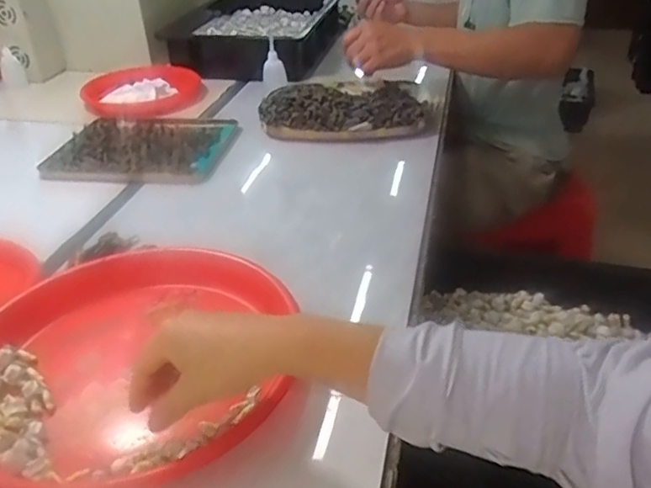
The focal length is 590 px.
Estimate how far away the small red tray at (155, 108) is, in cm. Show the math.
Edges: (81, 99), (202, 85)
Real size ≈ 23.6 cm
Apparent size = √((202 − 81)² + (99 − 85)²) = 122 px
Distance = focal length × real size / apparent size = 590 × 23.6 / 122 = 114.1 cm
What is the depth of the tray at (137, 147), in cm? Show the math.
Edges: (53, 152), (227, 151)
Real size ≈ 28.0 cm
Apparent size = √((227 − 53)² + (152 − 151)²) = 174 px
Distance = focal length × real size / apparent size = 590 × 28.0 / 174 = 94.9 cm
